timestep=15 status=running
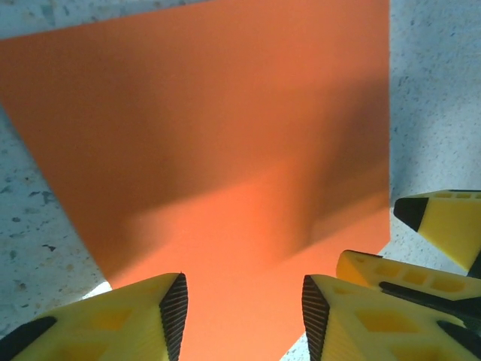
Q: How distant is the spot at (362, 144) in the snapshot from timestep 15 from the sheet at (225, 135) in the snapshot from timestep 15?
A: about 10.5 cm
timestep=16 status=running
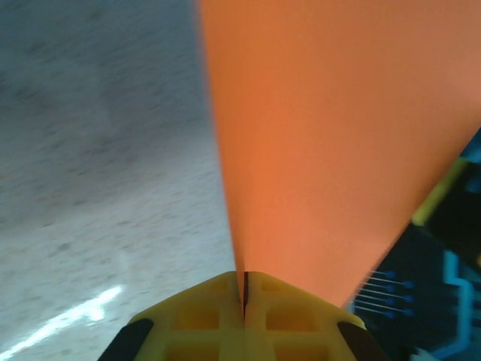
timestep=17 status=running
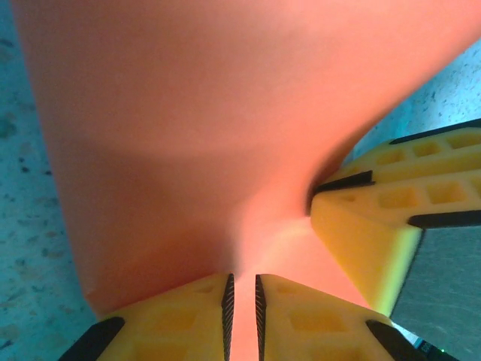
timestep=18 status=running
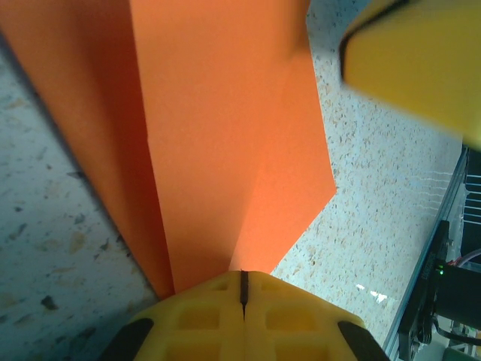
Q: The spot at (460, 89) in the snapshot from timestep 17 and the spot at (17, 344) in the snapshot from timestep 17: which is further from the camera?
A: the spot at (460, 89) in the snapshot from timestep 17
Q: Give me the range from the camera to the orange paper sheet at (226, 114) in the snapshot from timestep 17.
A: about 8.1 cm
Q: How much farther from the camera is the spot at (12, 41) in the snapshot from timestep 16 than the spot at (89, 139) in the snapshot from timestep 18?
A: 8.5 cm
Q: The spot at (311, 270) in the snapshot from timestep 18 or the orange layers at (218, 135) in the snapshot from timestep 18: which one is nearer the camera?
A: the orange layers at (218, 135) in the snapshot from timestep 18
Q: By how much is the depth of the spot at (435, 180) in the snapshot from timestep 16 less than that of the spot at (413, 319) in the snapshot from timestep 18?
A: 9.0 cm
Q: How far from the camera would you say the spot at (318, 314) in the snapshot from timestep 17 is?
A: about 6.7 cm
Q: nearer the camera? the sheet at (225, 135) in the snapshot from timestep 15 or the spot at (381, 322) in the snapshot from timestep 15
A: the spot at (381, 322) in the snapshot from timestep 15
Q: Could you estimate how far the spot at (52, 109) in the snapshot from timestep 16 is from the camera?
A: about 15.7 cm
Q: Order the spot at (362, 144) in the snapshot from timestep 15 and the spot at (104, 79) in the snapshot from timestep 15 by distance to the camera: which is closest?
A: the spot at (104, 79) in the snapshot from timestep 15
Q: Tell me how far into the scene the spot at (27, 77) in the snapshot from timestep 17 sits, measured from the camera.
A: about 4.8 cm
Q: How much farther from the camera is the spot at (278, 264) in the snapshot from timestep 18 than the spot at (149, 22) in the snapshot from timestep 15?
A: 2.8 cm
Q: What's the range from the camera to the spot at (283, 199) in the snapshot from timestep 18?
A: about 11.2 cm
